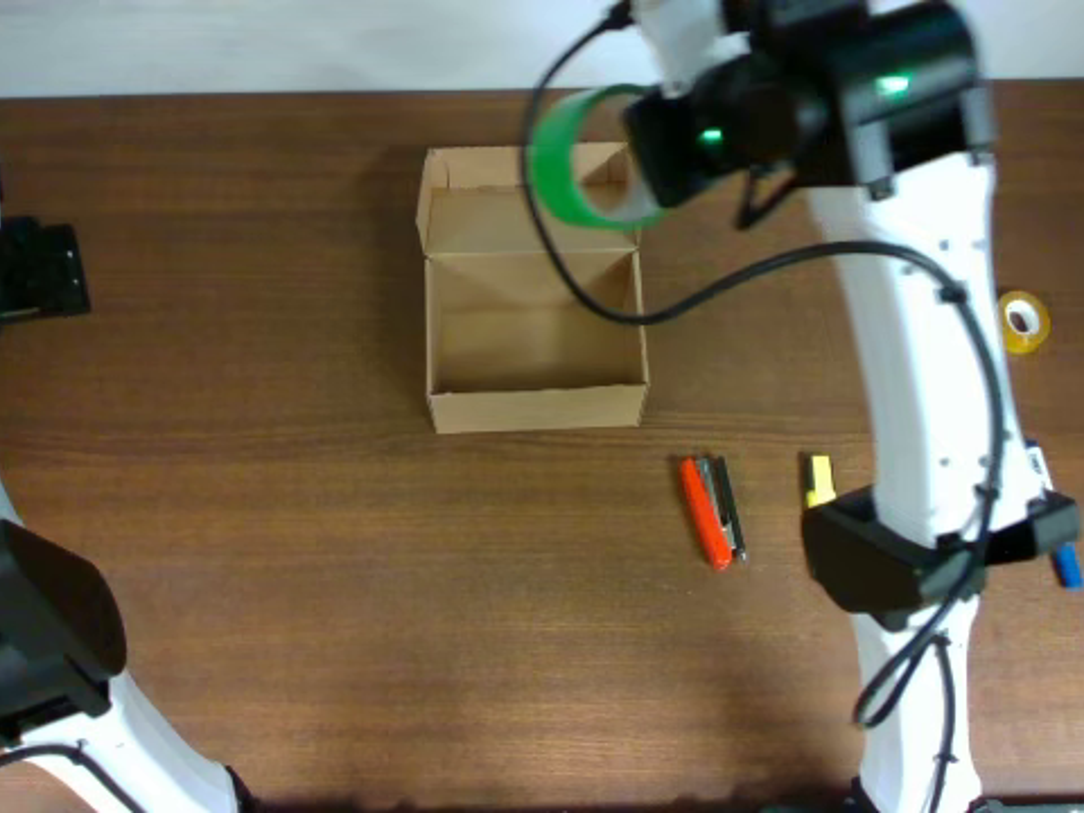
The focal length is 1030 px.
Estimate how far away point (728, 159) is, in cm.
57.1
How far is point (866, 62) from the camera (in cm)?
42.7
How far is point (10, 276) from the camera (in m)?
0.687
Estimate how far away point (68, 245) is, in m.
0.736
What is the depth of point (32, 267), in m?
0.700
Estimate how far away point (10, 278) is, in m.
0.688
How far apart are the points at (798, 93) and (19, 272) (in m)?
0.530
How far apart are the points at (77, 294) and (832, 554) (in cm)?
53.4
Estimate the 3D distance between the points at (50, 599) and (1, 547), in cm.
3.6
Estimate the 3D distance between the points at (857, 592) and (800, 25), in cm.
29.6
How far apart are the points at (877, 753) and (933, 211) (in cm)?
39.0
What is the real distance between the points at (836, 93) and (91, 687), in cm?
44.4
